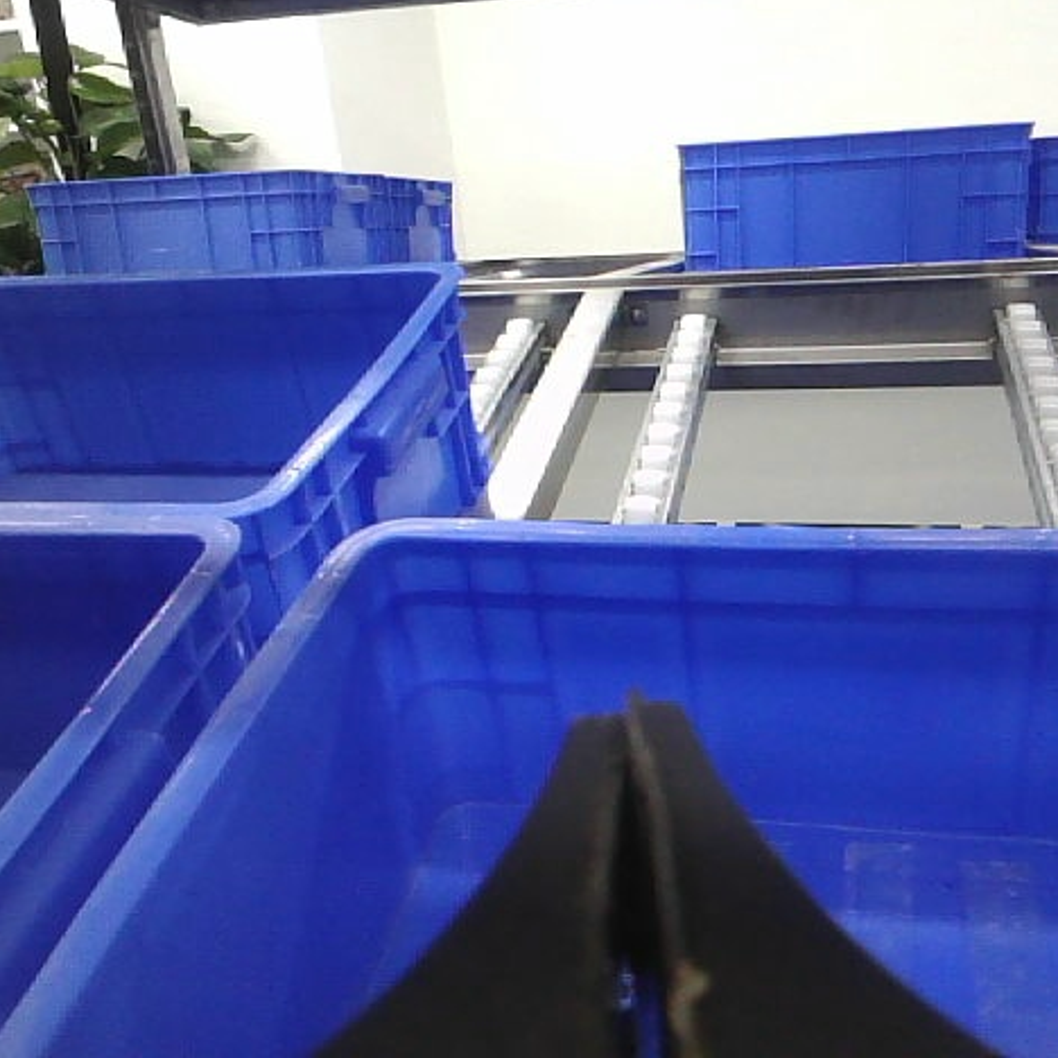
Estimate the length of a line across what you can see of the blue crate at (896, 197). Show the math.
True size: about 38.9 cm
Edge pixels: (686, 206), (1025, 190)
Size in the image = sqrt((1025 - 686)^2 + (206 - 190)^2) = 339 px
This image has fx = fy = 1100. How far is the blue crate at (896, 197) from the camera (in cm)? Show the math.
Distance from the camera = focal length * true size / size in the image = 1100 * 38.9 / 339 = 126.2 cm
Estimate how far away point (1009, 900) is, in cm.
46.1
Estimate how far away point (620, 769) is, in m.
0.099
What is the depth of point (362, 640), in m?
0.460
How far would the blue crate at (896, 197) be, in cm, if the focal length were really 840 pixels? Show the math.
Distance from the camera = focal length * true size / size in the image = 840 * 38.9 / 339 = 96.4 cm
